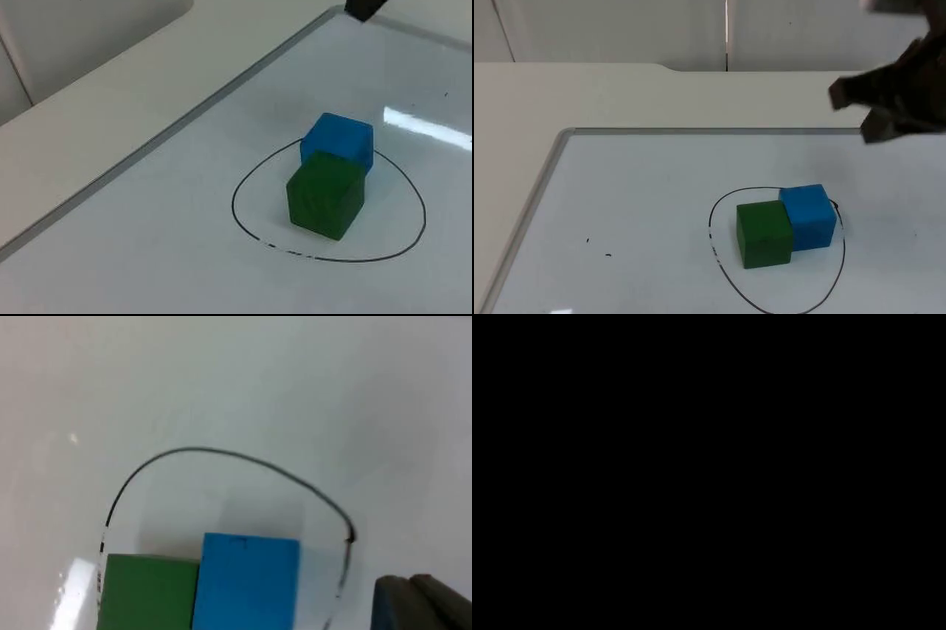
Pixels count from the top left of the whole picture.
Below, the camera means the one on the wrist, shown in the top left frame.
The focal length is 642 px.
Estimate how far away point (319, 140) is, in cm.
56.2
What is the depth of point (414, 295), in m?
0.49
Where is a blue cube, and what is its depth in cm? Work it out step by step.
Location: (339, 140)
Opposite edges: (306, 136), (372, 148)
Span in the image = √((372 - 306)² + (148 - 136)²) = 67 px
True span ≈ 6.2 cm
Distance = focal length · true span / span in the image = 642 · 6.2 / 67 = 59.4 cm
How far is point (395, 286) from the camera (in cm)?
50.4
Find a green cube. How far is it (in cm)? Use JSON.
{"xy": [324, 196], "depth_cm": 51.3}
